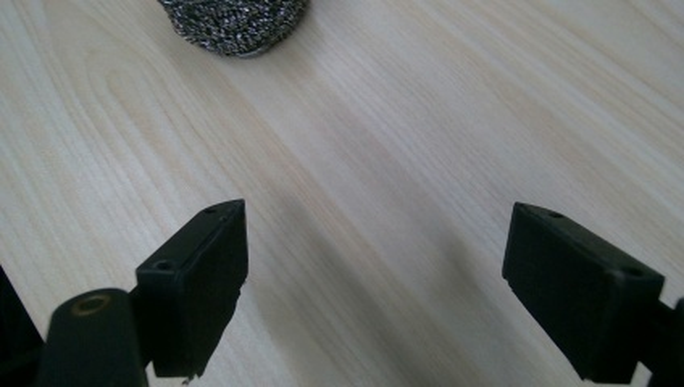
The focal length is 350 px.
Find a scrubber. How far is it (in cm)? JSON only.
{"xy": [234, 20], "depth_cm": 12.0}
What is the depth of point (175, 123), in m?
0.137
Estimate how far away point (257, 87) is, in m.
0.139
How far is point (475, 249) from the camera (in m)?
0.123
